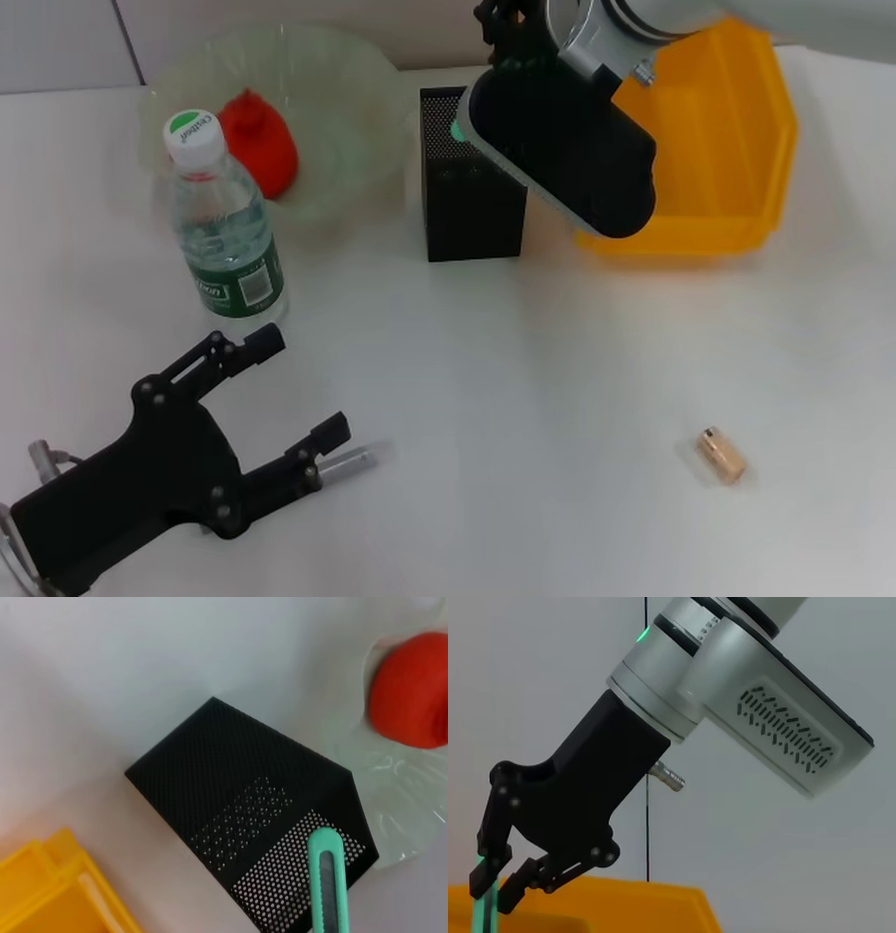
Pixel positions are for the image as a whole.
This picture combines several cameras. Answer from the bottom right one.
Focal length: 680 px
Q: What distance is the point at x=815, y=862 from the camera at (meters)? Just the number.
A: 0.838
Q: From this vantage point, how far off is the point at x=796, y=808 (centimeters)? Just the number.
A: 84.6
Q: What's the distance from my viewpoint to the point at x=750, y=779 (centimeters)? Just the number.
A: 87.0
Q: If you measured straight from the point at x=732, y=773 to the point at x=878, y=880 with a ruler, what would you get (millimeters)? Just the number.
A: 210
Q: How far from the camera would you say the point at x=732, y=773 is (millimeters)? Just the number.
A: 880
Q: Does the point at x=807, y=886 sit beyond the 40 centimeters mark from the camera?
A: Yep.
